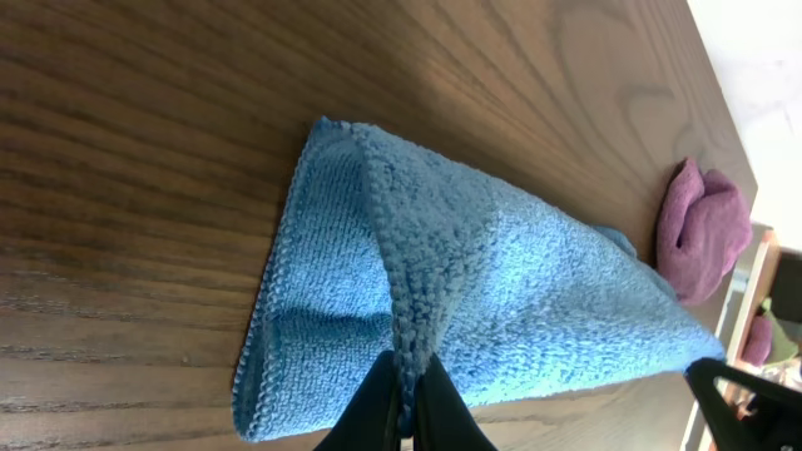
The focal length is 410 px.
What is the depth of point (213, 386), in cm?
12.3
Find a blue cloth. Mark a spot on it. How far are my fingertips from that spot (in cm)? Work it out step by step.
Where the fingertips would meet: at (400, 371), depth ≈ 9.5 cm
Blue cloth: at (503, 288), depth ≈ 14.2 cm
Ahead = object depth − fingertip depth = 14.2 − 9.5 = 4.7 cm
Right of the fingertips ≈ 3.5 cm
Down from the fingertips ≈ -1.2 cm
Straight-line distance = √(ahead² + right² + down²) = √(4.7² + 3.5² + (-1.2)²) = 6.0 cm
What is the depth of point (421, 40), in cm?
14.8
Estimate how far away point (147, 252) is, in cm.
10.3
